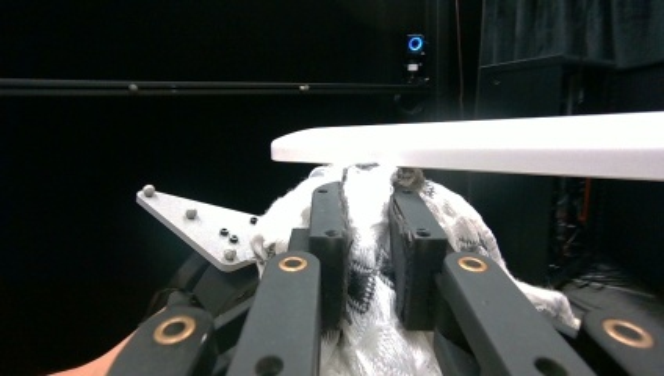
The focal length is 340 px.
| additional distance the spot at column 126, row 61 beyond the white cloth located at column 365, row 271 | 90 cm |
| distance from camera to the spot at column 226, row 86 | 111 cm |
| deeper object, the spot at column 97, row 267 vs the spot at column 469, row 112 | the spot at column 469, row 112 |
